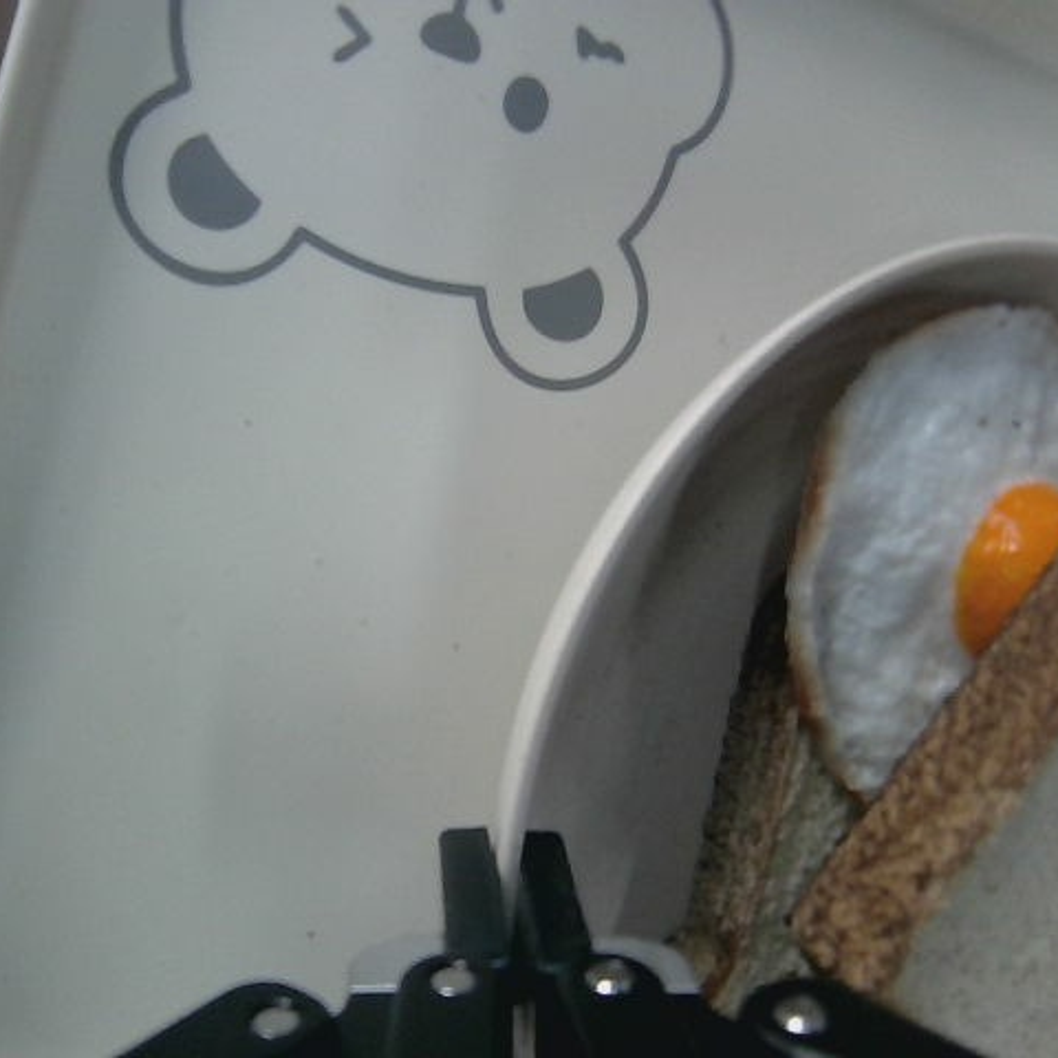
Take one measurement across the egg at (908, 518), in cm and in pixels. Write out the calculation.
Physical size ≈ 4.1 cm
Opposite edges: (818, 451), (1019, 602)
Size in pixels = √((1019 - 818)² + (602 - 451)²) = 251 px
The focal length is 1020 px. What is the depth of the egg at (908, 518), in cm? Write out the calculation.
Distance = focal length × physical size / size in pixels = 1020 × 4.1 / 251 = 16.7 cm
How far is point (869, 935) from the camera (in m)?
0.149
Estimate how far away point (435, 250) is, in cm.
19.7
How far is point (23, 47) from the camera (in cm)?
17.5
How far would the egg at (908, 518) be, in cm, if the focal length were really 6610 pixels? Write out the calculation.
Distance = focal length × physical size / size in pixels = 6610 × 4.1 / 251 = 108.0 cm
